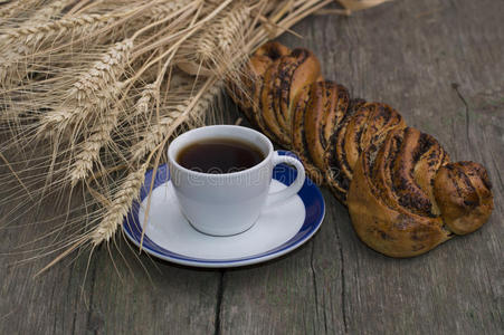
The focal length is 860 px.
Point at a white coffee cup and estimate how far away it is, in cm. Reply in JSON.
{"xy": [228, 188], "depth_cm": 62.0}
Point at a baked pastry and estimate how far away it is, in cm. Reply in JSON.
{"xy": [363, 154], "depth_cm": 66.0}
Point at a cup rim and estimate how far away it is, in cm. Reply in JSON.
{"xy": [220, 174], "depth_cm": 61.4}
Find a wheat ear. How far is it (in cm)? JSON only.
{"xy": [91, 89], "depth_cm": 65.1}
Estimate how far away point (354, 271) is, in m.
0.644
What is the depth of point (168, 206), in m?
0.686
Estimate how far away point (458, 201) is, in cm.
62.7
